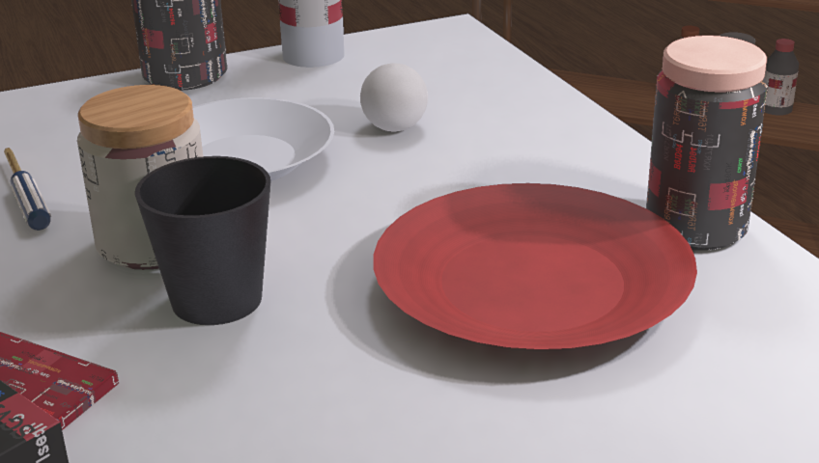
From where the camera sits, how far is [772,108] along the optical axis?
2101mm

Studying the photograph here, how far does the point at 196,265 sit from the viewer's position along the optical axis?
736 millimetres

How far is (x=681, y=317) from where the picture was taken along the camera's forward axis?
0.76 meters

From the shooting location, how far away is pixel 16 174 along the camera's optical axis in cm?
92.3

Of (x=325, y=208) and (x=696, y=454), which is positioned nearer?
(x=696, y=454)

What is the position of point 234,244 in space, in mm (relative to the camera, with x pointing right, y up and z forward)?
(-107, -8, 734)

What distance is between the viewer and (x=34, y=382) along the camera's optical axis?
0.70 m

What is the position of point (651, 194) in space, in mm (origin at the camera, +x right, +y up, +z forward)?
(168, 26, 838)

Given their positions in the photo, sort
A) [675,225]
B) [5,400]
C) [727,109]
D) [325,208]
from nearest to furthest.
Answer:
[5,400], [727,109], [675,225], [325,208]

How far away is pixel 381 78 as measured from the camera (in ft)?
3.23

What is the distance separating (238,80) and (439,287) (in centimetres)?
41.6

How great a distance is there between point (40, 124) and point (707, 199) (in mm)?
574

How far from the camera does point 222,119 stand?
101.2cm

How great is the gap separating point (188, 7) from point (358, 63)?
17.5 centimetres

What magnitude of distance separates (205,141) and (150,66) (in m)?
0.14

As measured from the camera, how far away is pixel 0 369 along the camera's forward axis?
28.10 inches

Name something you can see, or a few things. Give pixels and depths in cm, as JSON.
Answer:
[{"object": "screwdriver", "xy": [28, 195], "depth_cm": 89.1}]

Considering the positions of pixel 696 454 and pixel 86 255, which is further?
pixel 86 255
